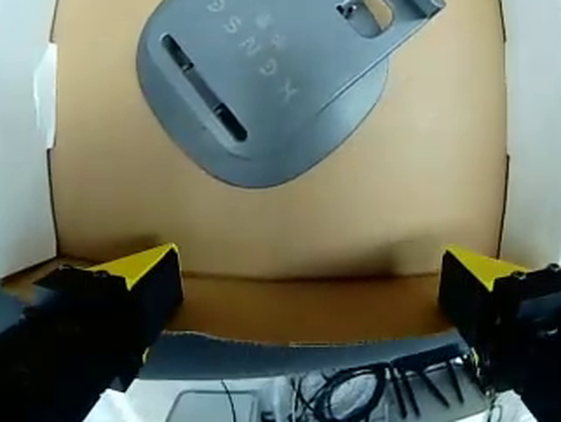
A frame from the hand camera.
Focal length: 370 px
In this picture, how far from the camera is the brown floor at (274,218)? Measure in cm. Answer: approximately 12.8cm
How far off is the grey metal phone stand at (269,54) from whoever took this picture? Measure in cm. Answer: approximately 9.9cm
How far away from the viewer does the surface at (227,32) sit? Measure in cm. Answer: approximately 9.7cm
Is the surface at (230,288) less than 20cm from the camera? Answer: yes
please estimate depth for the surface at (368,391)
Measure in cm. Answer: approximately 89.8cm
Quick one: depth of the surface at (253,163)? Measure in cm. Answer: approximately 11.4cm
